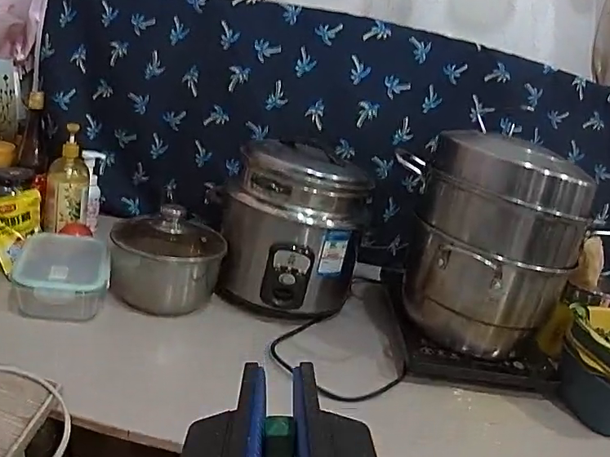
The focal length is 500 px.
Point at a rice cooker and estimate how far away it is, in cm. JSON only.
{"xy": [297, 211], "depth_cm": 75.8}
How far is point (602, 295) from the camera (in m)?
0.804
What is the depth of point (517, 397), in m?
0.722
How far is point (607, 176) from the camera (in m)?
0.923
